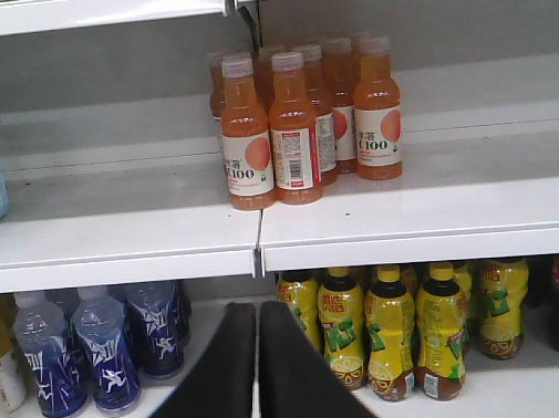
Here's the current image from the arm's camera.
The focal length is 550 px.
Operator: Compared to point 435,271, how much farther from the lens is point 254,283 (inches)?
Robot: 13.1 inches
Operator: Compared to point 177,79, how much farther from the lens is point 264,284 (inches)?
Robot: 6.2 inches
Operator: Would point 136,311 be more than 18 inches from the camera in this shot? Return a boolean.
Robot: true
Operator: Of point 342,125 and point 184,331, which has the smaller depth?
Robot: point 342,125
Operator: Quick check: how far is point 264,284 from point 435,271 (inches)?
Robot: 16.3 inches
